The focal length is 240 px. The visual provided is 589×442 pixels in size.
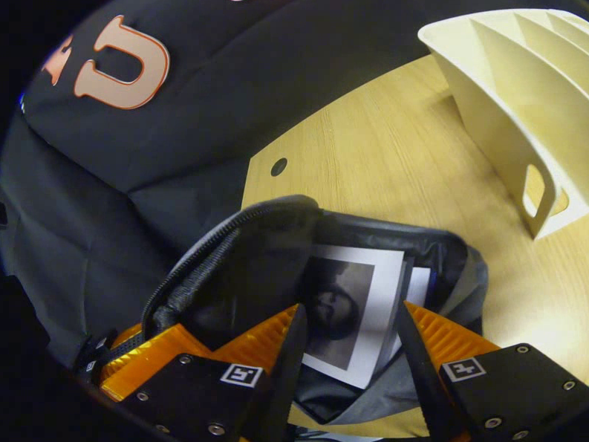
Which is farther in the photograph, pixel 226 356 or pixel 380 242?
pixel 380 242

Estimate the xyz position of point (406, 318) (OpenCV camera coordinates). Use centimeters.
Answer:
(6.3, 6.7, 11.9)

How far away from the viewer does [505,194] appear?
0.20 metres

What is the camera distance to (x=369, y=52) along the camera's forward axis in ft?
1.29

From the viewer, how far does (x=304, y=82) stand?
480 millimetres

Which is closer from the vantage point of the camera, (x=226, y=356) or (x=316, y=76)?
(x=226, y=356)

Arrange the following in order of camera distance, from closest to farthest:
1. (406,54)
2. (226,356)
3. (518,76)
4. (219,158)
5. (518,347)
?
1. (518,347)
2. (226,356)
3. (518,76)
4. (406,54)
5. (219,158)

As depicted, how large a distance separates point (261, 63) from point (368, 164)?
354 mm

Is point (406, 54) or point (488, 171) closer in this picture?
point (488, 171)

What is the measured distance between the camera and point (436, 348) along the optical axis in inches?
3.09

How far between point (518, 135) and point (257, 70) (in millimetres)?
511

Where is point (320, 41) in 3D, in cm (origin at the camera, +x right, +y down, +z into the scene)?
(3.0, -44.8, 38.7)

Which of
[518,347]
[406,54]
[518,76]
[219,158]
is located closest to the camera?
[518,347]

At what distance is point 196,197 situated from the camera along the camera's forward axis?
0.67m

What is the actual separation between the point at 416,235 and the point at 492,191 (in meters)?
0.12

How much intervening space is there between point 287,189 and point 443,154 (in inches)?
12.73

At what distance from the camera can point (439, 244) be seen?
0.22 metres

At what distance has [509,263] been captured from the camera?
169mm

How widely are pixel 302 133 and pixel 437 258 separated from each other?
48.0cm

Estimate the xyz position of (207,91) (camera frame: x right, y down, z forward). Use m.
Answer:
(-0.210, -0.313, 0.433)

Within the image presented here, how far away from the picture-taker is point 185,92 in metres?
0.42

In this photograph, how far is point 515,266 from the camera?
0.535 feet

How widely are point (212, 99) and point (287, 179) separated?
0.28 m
